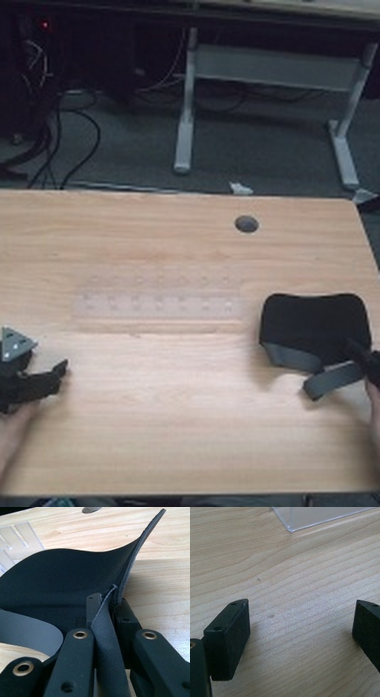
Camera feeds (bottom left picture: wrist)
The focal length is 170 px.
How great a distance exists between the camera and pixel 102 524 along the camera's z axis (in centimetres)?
32.0

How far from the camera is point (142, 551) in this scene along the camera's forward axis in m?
0.235

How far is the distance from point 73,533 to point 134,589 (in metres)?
0.196

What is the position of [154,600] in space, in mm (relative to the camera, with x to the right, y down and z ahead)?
(62, -1, 182)

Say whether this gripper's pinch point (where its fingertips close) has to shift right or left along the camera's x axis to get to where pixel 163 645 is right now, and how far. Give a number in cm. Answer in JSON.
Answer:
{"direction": "right", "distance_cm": 2.0}

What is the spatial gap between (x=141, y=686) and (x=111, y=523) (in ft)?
0.988

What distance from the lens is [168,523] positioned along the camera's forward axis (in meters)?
0.260

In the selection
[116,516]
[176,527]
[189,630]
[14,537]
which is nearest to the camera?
[189,630]

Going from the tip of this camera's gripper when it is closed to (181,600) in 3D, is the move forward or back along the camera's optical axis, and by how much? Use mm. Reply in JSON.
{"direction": "forward", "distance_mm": 61}

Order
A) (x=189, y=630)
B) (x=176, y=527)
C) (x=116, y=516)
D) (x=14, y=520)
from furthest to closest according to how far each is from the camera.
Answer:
(x=14, y=520), (x=116, y=516), (x=176, y=527), (x=189, y=630)

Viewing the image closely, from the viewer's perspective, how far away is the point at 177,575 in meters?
0.194

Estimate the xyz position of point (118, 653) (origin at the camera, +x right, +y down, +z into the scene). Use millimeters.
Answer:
(9, 21, 70)

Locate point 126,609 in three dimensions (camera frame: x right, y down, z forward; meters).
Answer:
(0.017, 0.004, 0.097)

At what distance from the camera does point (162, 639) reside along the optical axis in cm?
7.1

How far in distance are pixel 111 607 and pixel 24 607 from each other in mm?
122

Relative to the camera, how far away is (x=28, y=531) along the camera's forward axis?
259mm

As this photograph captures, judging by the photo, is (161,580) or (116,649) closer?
(116,649)

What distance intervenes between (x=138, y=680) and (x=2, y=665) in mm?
170

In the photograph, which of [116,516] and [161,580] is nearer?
[161,580]

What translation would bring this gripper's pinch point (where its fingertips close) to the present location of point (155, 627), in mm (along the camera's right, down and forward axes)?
(51, 18, 51)

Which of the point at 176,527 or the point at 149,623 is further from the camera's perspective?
the point at 176,527

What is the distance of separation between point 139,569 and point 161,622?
0.261ft

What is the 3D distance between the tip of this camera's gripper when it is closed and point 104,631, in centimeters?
3.5

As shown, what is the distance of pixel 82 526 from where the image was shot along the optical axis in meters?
0.338

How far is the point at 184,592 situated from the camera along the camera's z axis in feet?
0.586

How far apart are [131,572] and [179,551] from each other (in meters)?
0.064

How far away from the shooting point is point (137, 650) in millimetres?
71
